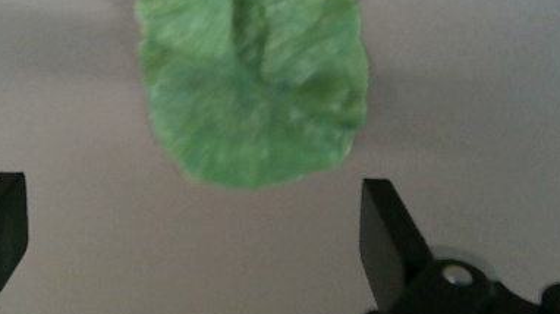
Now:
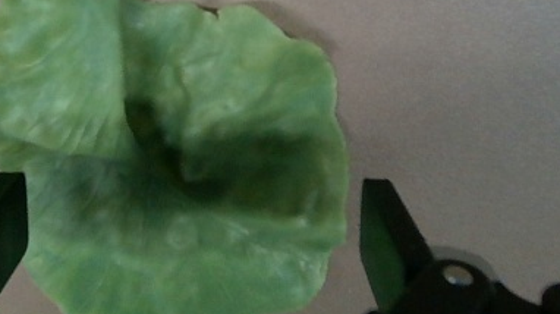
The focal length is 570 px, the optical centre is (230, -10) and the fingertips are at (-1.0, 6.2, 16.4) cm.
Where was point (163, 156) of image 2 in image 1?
[251, 62]
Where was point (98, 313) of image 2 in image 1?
[203, 170]
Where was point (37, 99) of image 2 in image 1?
[180, 22]
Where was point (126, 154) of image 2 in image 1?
[231, 59]
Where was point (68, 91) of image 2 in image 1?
[199, 18]
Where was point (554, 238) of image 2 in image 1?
[503, 125]
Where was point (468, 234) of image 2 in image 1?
[444, 120]
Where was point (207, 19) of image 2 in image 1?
out of view
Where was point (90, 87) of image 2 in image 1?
[212, 15]
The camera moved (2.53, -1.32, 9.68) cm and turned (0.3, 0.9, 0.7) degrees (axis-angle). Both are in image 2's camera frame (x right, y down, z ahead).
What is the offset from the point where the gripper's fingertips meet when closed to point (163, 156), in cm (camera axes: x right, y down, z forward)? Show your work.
In image 1: (251, 62)
Lens distortion: small
Corrected for the turn = (251, 62) rotated by (-0.3, -0.9, -0.7) degrees = (243, 65)
Parallax in y = 65 - 156 = -91 px
Pixels from centre = 65 - (-10) = 75 px
Depth = (focal length * move down - pixels from centre * move ahead) / parallax = (570 * (-1.32) - 75 * 9.68) / (-91) = (-752.4 - 726) / (-91) = -1478.4 / (-91) = 16.2 cm
Right of the camera = (x - centre x) * depth / focal length = (163 - 230) * 16.2 / 570 = -1.9 cm
Down from the camera = (y - centre y) * depth / focal length = (156 - (-10)) * 16.2 / 570 = 4.7 cm
From the fingertips = (right, down, depth) - fingertips = (-1.9, 4.7, 16.2) - (-1.0, 6.2, 16.4) = (-0.9, -1.5, -0.2) cm
Between the fingers? maybe
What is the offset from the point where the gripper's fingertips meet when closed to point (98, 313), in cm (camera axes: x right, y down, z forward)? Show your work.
In image 1: (203, 170)
Lens distortion: small
Corrected for the turn = (203, 170) rotated by (-0.3, -0.9, -0.7) degrees = (196, 174)
Parallax in y = 174 - 313 = -139 px
Pixels from centre = 174 - (-10) = 184 px
Depth = (focal length * move down - pixels from centre * move ahead) / parallax = (570 * (-1.32) - 184 * 9.68) / (-139) = (-752.4 - 1781.12) / (-139) = -2533.52 / (-139) = 18.2 cm
Right of the camera = (x - centre x) * depth / focal length = (98 - 230) * 18.2 / 570 = -4.2 cm
Down from the camera = (y - centre y) * depth / focal length = (313 - (-10)) * 18.2 / 570 = 10.3 cm
From the fingertips = (right, down, depth) - fingertips = (-4.2, 10.3, 18.2) - (-1.0, 6.2, 16.4) = (-3.2, 4.1, 1.8) cm
Between the fingers? no
